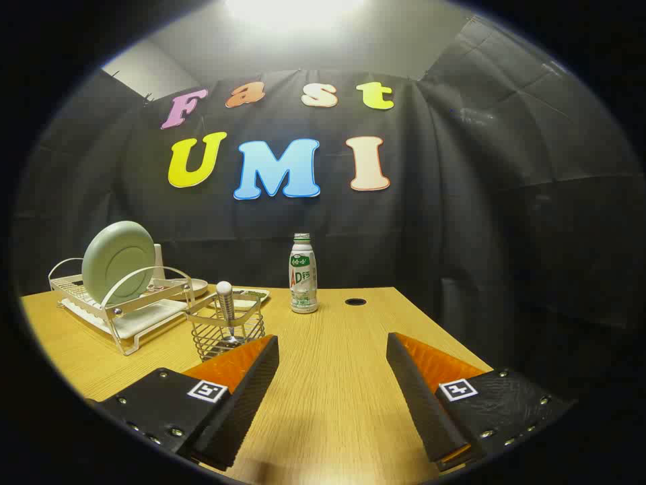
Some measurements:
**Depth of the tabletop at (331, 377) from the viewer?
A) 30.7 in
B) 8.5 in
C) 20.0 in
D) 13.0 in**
B) 8.5 in

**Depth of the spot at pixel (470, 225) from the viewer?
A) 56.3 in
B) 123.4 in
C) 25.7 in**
C) 25.7 in

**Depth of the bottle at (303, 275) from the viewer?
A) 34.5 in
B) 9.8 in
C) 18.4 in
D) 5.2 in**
C) 18.4 in

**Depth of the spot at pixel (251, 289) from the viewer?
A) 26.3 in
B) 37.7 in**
A) 26.3 in

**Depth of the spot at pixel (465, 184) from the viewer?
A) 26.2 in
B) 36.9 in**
A) 26.2 in

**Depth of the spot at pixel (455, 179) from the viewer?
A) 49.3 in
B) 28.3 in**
B) 28.3 in

